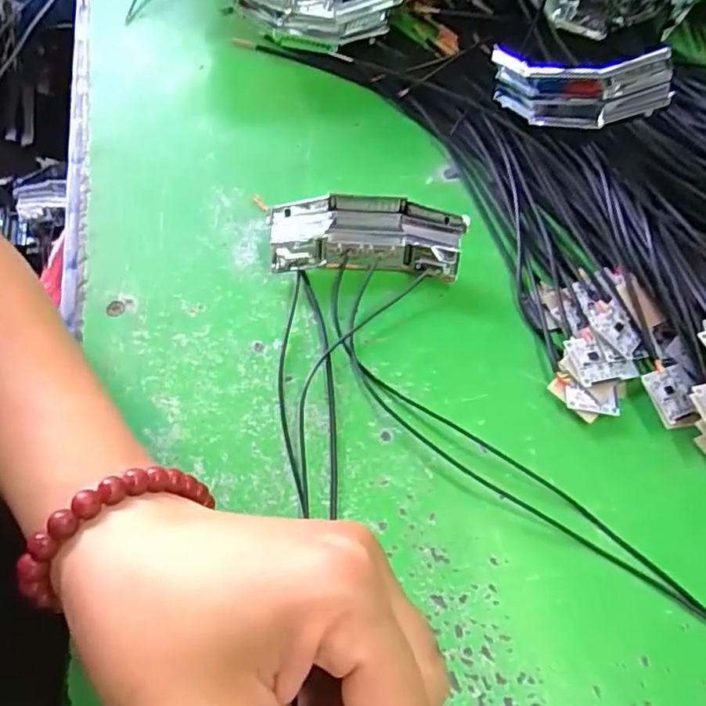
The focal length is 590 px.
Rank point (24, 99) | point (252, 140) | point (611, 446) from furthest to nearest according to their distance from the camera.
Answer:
point (24, 99), point (252, 140), point (611, 446)

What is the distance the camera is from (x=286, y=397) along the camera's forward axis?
0.281 meters

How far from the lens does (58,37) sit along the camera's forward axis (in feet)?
2.402

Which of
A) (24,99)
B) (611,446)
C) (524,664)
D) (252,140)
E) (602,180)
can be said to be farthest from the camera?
(24,99)

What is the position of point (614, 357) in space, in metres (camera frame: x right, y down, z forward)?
(0.127, 0.002, 0.286)

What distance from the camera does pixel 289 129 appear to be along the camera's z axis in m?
0.365

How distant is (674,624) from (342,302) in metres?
0.204

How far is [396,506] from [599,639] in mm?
95

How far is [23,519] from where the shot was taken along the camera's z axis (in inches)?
6.87

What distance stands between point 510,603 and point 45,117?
2.585ft

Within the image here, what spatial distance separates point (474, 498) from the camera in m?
0.259

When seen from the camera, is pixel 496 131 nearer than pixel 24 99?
Yes

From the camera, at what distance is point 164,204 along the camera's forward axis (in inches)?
13.28

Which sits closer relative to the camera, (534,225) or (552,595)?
(552,595)

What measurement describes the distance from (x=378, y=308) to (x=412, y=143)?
12.0 cm

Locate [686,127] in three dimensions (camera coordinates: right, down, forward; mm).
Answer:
(186, -126, 330)

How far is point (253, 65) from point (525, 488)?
12.28 inches

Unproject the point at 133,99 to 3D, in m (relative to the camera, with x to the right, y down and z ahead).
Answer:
(-0.140, -0.161, 0.376)

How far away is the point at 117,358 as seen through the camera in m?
0.291

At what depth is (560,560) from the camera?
250 mm

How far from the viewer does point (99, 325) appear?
300 mm

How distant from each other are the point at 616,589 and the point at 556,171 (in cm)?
22.4
